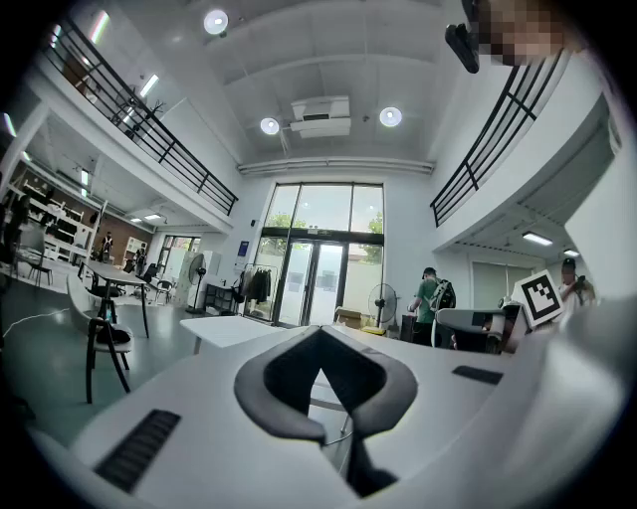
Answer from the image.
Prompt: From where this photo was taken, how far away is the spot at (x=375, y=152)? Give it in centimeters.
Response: I'd estimate 407.2cm.

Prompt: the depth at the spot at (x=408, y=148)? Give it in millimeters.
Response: Somewhere near 3842mm.

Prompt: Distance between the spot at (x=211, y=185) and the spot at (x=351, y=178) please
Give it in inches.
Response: Around 168.7in.

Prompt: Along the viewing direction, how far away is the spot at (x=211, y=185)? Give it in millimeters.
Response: 3683mm.

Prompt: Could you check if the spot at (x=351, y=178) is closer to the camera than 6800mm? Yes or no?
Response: Yes.

